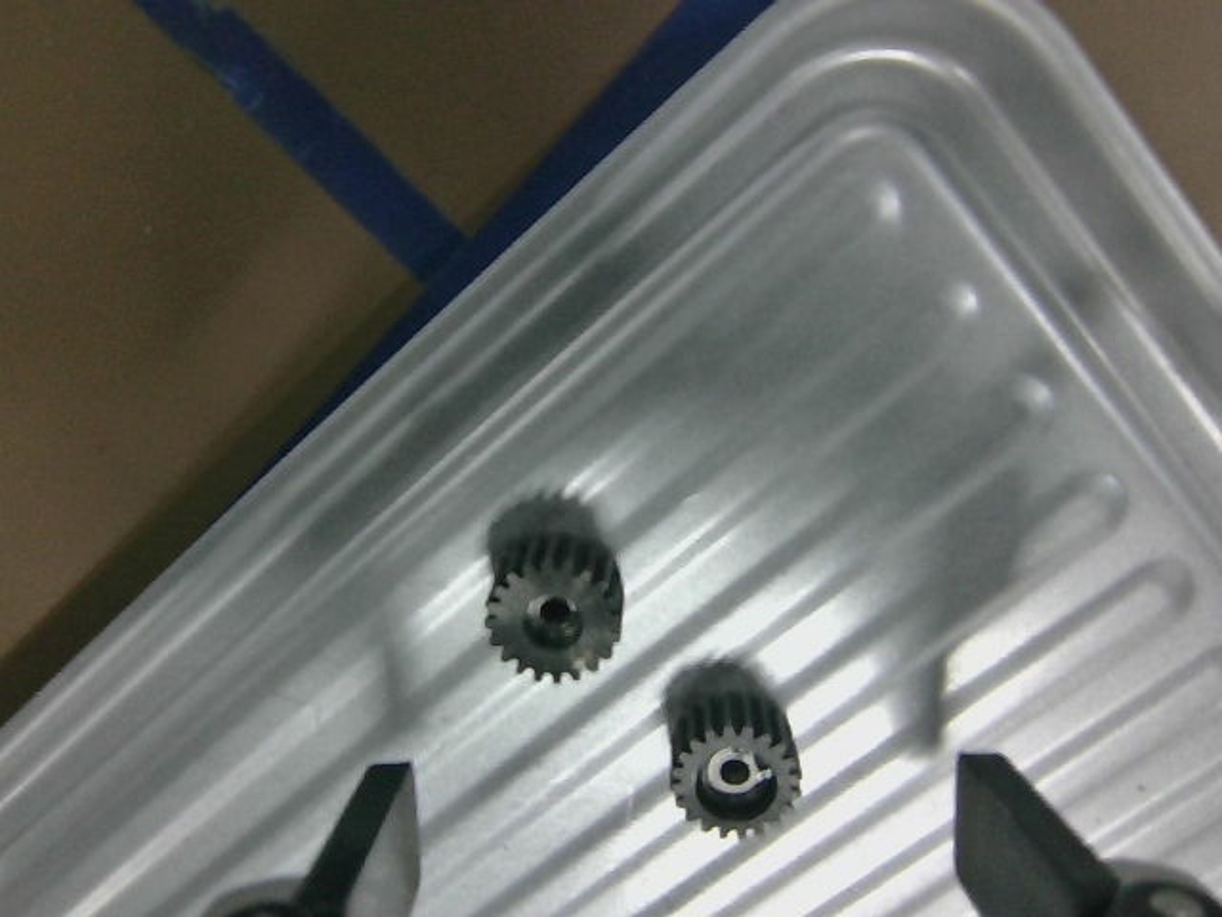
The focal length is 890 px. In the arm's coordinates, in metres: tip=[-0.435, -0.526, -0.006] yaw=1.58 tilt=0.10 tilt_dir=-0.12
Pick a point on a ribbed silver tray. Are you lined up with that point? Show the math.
Ribbed silver tray: pixel (917, 383)
Spot straight below the gripper: (680, 778)
Error right in the image ~ 0.037 m
Error up in the image ~ 0.072 m
Image right, in the arm's axes = (cos(yaw), sin(yaw)) = (cos(1.58), sin(1.58)) = (-0.009, 1.000)
Image up, in the arm's axes = (-sin(yaw), cos(yaw)) = (-1.000, -0.009)
Move = error right * image right + error up * image up = 0.037 * (-0.009, 1.000) + 0.072 * (-1.000, -0.009) = (-0.072, 0.036) m
Target = tip + move = (-0.435, -0.526) + (-0.072, 0.036) = (-0.507, -0.490) m
Length of the move = sqrt((-0.072)**2 + 0.036**2) = 0.080 m
Lined up (within 0.02 m)? 0.080 >= 0.02, so no
